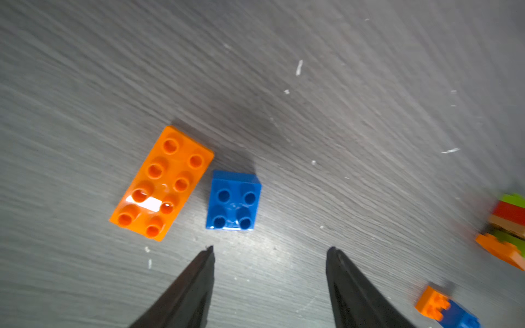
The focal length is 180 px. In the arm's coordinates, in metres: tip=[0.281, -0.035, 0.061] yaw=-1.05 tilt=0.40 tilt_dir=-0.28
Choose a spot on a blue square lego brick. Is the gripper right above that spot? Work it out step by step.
Blue square lego brick: at (236, 188)
Where the gripper would land: (255, 232)
Gap right in the picture: about -0.011 m
Gap up in the picture: about 0.029 m
Picture right, in the arm's axes = (cos(yaw), sin(yaw)) = (cos(-1.05), sin(-1.05)) = (0.498, -0.867)
Picture up, in the arm's axes = (-sin(yaw), cos(yaw)) = (0.867, 0.498)
Move = gap right * picture right + gap up * picture up = -0.011 * (0.498, -0.867) + 0.029 * (0.867, 0.498) = (0.020, 0.024) m
New position = tip + move = (0.281, -0.035) + (0.020, 0.024) = (0.301, -0.011) m
Distance to move = sqrt(0.020^2 + 0.024^2) = 0.031 m
Lined up (within 0.02 m)? 0.031 >= 0.02, so no
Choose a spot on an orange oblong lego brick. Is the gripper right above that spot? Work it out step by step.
Orange oblong lego brick: at (175, 164)
Where the gripper would land: (255, 232)
Gap right in the picture: about -0.045 m
Gap up in the picture: about 0.044 m
Picture right, in the arm's axes = (cos(yaw), sin(yaw)) = (cos(-1.05), sin(-1.05)) = (0.498, -0.867)
Picture up, in the arm's axes = (-sin(yaw), cos(yaw)) = (0.867, 0.498)
Move = gap right * picture right + gap up * picture up = -0.045 * (0.498, -0.867) + 0.044 * (0.867, 0.498) = (0.016, 0.061) m
New position = tip + move = (0.281, -0.035) + (0.016, 0.061) = (0.297, 0.026) m
Distance to move = sqrt(0.016^2 + 0.061^2) = 0.063 m
Lined up (within 0.02 m)? 0.063 >= 0.02, so no
